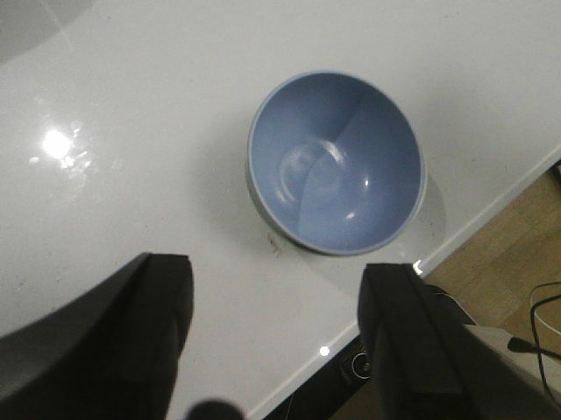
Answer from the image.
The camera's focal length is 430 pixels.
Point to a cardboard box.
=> no cardboard box in this image
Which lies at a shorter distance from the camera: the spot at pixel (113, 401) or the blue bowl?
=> spot at pixel (113, 401)
